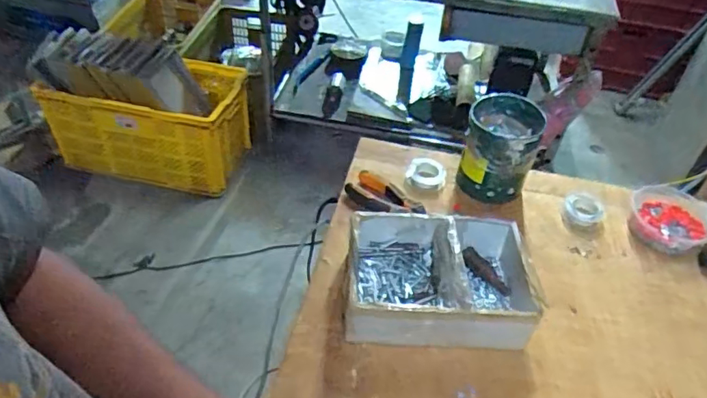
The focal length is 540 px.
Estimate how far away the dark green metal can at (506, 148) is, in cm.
84.3
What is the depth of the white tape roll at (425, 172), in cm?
86.5
